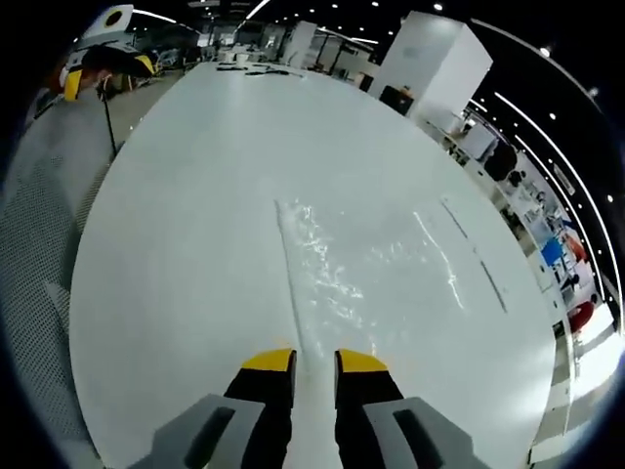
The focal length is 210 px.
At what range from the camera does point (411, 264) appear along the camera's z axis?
0.222m

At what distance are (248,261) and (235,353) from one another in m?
0.074

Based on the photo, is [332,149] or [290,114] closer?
[332,149]

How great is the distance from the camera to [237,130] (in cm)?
27.8

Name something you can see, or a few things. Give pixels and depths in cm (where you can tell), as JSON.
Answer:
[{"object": "clear plastic bag", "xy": [337, 269]}, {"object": "white table", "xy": [195, 195], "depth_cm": 18.1}]

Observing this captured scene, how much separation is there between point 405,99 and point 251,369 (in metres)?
2.914

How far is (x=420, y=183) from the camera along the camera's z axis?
372mm

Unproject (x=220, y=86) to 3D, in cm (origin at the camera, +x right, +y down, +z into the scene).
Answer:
(-28.2, -49.9, 42.8)

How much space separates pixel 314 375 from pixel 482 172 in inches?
95.31

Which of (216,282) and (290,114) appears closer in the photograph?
(216,282)

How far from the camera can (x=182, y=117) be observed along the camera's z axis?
0.882 feet

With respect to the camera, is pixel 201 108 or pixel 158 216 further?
pixel 201 108

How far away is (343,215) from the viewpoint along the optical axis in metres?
0.229

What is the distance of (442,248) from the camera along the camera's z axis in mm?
265

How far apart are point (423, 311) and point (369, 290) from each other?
7.0 centimetres

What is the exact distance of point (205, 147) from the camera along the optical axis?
9.12 inches

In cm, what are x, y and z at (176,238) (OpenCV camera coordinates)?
(-11.8, -1.0, 15.0)

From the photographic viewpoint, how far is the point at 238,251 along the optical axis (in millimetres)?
164
